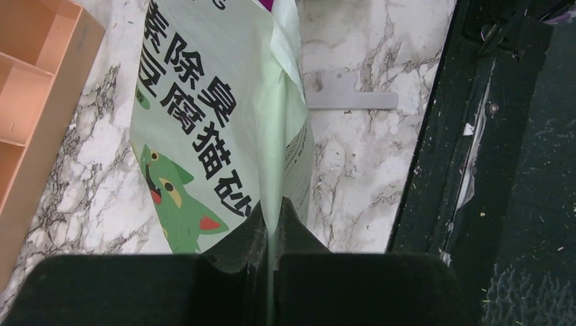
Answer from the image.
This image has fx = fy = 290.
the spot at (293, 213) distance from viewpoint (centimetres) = 12
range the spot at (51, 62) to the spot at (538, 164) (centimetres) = 61
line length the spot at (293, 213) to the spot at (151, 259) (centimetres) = 9
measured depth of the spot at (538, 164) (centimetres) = 37
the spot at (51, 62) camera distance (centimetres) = 35
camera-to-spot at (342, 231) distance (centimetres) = 35
